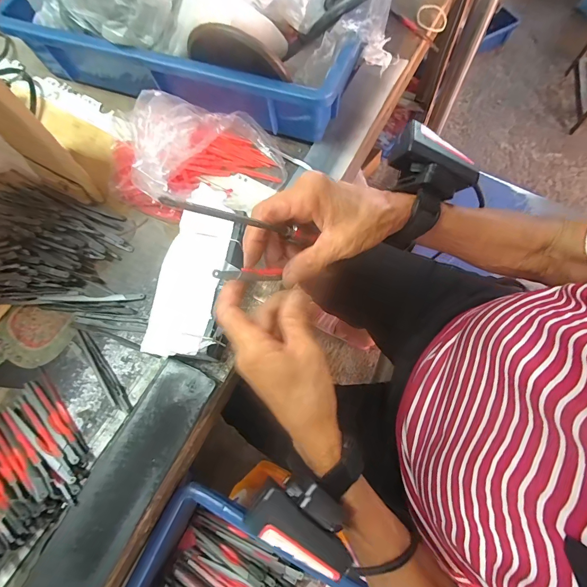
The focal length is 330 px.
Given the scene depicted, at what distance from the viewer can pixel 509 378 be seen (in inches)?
9.33

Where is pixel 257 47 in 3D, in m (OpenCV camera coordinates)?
(-0.033, -0.228, 0.325)

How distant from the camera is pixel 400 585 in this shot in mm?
217

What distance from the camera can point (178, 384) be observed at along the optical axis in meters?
0.320

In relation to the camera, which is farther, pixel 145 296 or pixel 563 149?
pixel 563 149

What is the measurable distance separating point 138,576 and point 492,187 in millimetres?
1157

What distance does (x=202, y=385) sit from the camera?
0.316 m

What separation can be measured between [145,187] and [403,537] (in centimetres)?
38.2

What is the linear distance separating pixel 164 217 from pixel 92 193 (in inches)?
3.48

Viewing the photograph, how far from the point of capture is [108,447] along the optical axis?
0.311 metres

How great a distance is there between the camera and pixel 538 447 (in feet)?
0.636

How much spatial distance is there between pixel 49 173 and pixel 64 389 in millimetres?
233

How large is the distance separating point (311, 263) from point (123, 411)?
23.3 cm

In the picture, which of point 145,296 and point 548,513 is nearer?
point 548,513

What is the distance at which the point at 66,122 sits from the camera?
46.2cm

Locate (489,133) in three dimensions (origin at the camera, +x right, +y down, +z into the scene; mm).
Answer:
(728, -588, 1221)

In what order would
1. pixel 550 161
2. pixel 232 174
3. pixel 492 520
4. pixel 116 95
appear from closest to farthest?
pixel 492 520 → pixel 232 174 → pixel 116 95 → pixel 550 161

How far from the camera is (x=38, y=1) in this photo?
45.0 cm

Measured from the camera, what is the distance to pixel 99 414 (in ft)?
1.073

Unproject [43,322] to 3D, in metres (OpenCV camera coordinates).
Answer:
(-0.263, 0.032, 0.365)

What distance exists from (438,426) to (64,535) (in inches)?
13.35

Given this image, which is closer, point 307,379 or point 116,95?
point 307,379

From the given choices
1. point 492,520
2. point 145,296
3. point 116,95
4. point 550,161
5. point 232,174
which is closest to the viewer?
point 492,520
